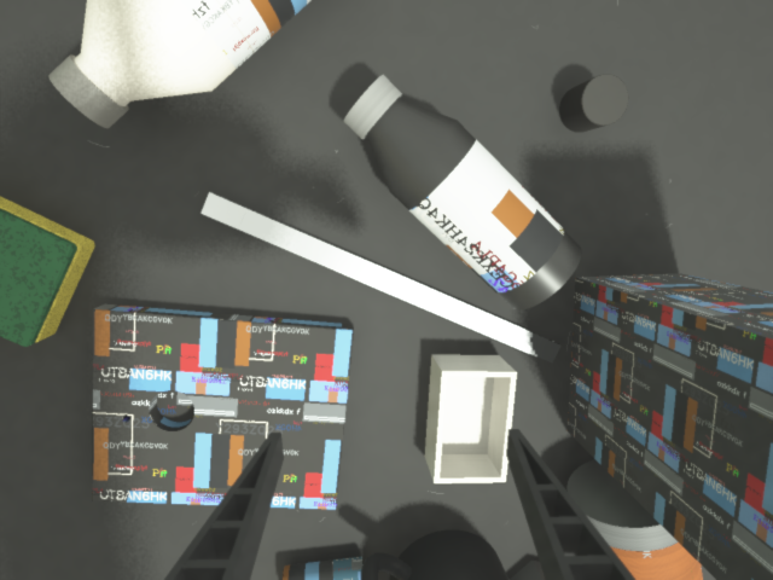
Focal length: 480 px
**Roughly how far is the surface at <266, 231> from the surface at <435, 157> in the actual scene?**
10 cm

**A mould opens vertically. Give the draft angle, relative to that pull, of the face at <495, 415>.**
2°

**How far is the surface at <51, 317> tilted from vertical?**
1°

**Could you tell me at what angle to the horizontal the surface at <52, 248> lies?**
0°

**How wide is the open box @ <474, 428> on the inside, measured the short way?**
4 cm

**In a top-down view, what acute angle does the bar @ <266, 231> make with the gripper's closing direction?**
25°

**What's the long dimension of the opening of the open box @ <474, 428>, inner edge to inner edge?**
6 cm

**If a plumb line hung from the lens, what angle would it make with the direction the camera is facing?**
12°

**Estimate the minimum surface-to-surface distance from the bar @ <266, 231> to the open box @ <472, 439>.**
1 cm

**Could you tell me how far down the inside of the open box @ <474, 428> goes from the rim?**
3 cm

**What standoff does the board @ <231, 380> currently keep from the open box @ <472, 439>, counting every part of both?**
5 cm

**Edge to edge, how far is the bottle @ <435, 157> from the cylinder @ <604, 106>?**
5 cm

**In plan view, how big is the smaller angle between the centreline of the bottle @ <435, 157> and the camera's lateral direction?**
43°

